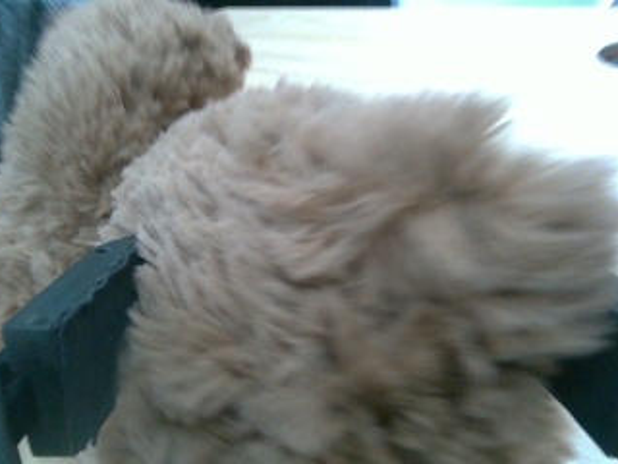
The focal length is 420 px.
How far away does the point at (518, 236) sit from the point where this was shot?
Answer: Approx. 0.07 m.
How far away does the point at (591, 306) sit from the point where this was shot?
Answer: Approx. 0.07 m.
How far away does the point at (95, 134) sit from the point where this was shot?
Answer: Approx. 0.12 m.
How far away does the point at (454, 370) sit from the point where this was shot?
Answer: Approx. 0.07 m.
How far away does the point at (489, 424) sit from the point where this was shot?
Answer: Approx. 0.07 m.
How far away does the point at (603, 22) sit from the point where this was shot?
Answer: Approx. 0.36 m.
